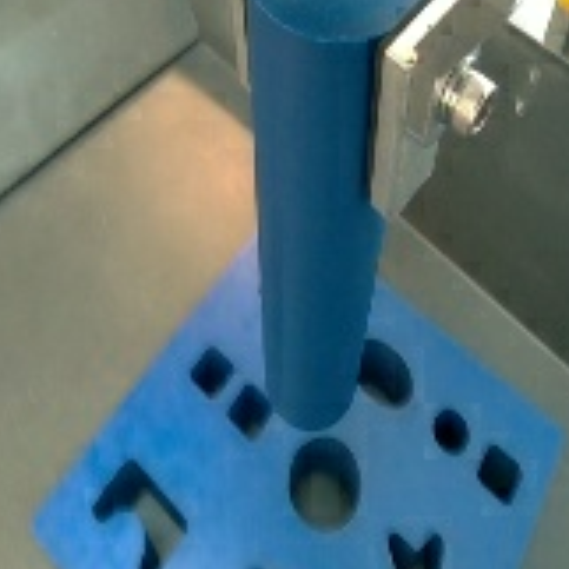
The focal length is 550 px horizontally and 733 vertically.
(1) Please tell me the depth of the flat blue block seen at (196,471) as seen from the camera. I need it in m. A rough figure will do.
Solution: 0.33
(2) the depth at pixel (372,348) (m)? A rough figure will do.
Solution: 0.37
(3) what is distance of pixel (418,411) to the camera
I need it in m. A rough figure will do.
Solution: 0.35
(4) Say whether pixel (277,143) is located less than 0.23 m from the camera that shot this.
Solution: Yes.
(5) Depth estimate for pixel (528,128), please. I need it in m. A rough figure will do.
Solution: 0.35
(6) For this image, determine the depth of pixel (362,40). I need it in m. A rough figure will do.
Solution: 0.10
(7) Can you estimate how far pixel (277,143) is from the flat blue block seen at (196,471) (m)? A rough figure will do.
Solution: 0.23
